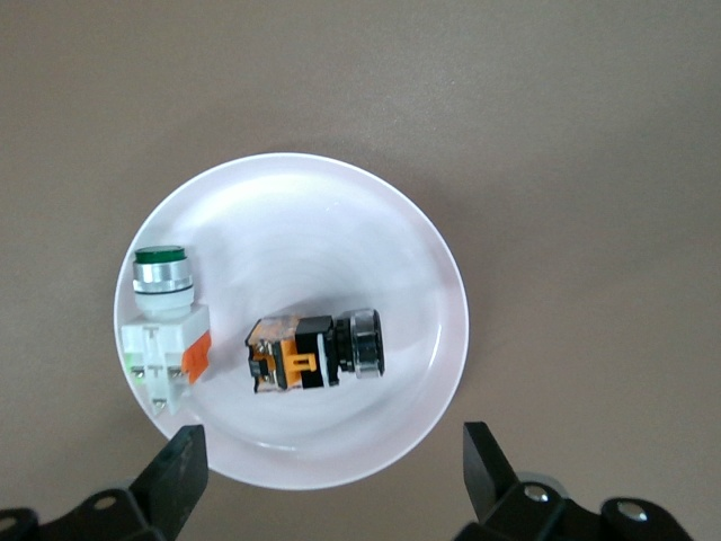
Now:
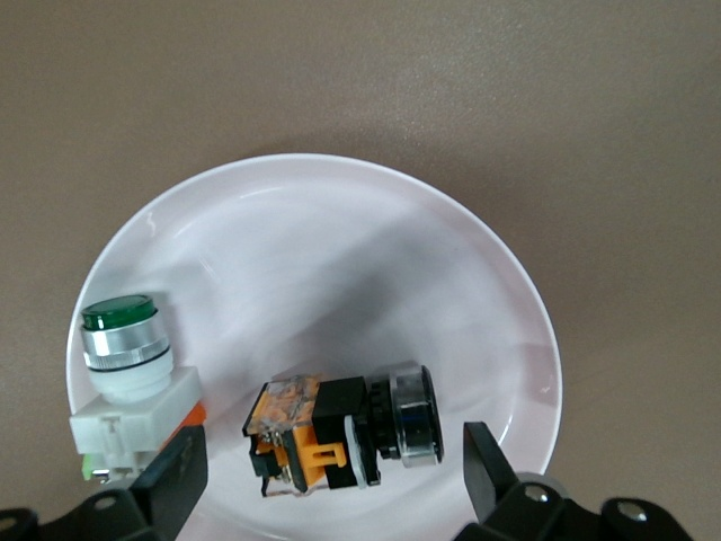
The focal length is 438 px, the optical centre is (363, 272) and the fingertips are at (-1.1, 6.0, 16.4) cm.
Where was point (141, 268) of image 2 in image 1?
[176, 227]
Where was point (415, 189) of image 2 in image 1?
[376, 184]
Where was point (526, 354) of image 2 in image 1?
[448, 309]
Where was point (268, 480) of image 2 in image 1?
[259, 382]
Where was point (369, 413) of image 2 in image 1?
[334, 335]
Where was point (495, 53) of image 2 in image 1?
[436, 98]
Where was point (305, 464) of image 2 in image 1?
[287, 369]
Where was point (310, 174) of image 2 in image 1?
[305, 168]
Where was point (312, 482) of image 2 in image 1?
[291, 383]
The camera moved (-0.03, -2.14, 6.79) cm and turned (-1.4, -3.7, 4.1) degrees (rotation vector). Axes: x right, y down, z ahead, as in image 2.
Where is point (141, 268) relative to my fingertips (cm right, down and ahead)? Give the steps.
Same point in image 1: (176, 227)
Lens distortion: small
Corrected for the turn = (176, 227) rotated by (1.4, 3.7, -4.1) degrees = (205, 230)
Disparity in x = 205 - 141 = 64 px
Pixels from centre = 205 - 363 = -158 px
Depth = (focal length · move right - pixels from centre · move ahead) / disparity = (438 · (-0.03) - (-158) · 6.79) / 64 = (-13.14 - (-1072.82)) / 64 = 1059.68 / 64 = 16.6 cm
Right of the camera = (x - centre x) · depth / focal length = (141 - 363) · 16.6 / 438 = -8.4 cm
Down from the camera = (y - centre y) · depth / focal length = (268 - 272) · 16.6 / 438 = -0.2 cm
Offset = (right, down, depth) - fingertips = (-8.4, -0.2, 16.6) - (-1.1, 6.0, 16.4) = (-7.3, -6.2, 0.2) cm
Between the fingers? no
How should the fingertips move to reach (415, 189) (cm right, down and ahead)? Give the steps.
Same point in image 1: (376, 184)
Lens distortion: small
Corrected for the turn = (376, 184) rotated by (1.4, 3.7, -4.1) degrees = (398, 171)
Disparity in y = 171 - 189 = -18 px
Pixels from centre = 171 - 272 = -101 px
Depth = (focal length · move down - pixels from centre · move ahead) / disparity = (438 · (-2.14) - (-101) · 6.79) / (-18) = (-937.32 - (-685.79)) / (-18) = -251.53 / (-18) = 14.0 cm
Right of the camera = (x - centre x) · depth / focal length = (415 - 363) · 14.0 / 438 = 1.7 cm
Down from the camera = (y - centre y) · depth / focal length = (189 - 272) · 14.0 / 438 = -2.7 cm
Offset = (right, down, depth) - fingertips = (1.7, -2.7, 14.0) - (-1.1, 6.0, 16.4) = (2.8, -8.7, -2.4) cm
Between the fingers? no
